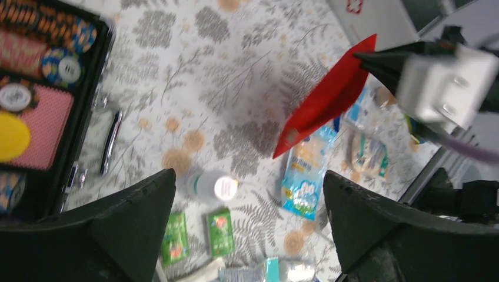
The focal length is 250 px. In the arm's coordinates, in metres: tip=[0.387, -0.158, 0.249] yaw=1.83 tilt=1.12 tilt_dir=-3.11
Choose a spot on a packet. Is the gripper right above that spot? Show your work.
Packet: pixel (305, 167)
Where the gripper would land: (176, 185)
Offset right in the picture ≈ 0.216 m
Offset up in the picture ≈ 0.034 m
Picture right, in the arm's axes = (cos(yaw), sin(yaw)) = (cos(1.83), sin(1.83)) = (-0.256, 0.967)
Picture up, in the arm's axes = (-sin(yaw), cos(yaw)) = (-0.967, -0.256)
Move = offset right × picture right + offset up × picture up = 0.216 × (-0.256, 0.967) + 0.034 × (-0.967, -0.256) = (-0.088, 0.200) m
New position = tip + move = (0.387, -0.158) + (-0.088, 0.200) = (0.299, 0.042) m
Length of the move = √((-0.088)² + 0.200²) = 0.219 m
Lined up (within 0.02 m)? 0.219 ≥ 0.02, so no
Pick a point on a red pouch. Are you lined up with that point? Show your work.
Red pouch: pixel (335, 94)
Where the gripper would land: (176, 185)
Offset right in the picture ≈ 0.162 m
Offset up in the picture ≈ 0.112 m
Picture right, in the arm's axes = (cos(yaw), sin(yaw)) = (cos(1.83), sin(1.83)) = (-0.256, 0.967)
Picture up, in the arm's axes = (-sin(yaw), cos(yaw)) = (-0.967, -0.256)
Move = offset right × picture right + offset up × picture up = 0.162 × (-0.256, 0.967) + 0.112 × (-0.967, -0.256) = (-0.150, 0.128) m
New position = tip + move = (0.387, -0.158) + (-0.150, 0.128) = (0.237, -0.030) m
Length of the move = √((-0.150)² + 0.128²) = 0.197 m
Lined up (within 0.02 m)? 0.197 ≥ 0.02, so no
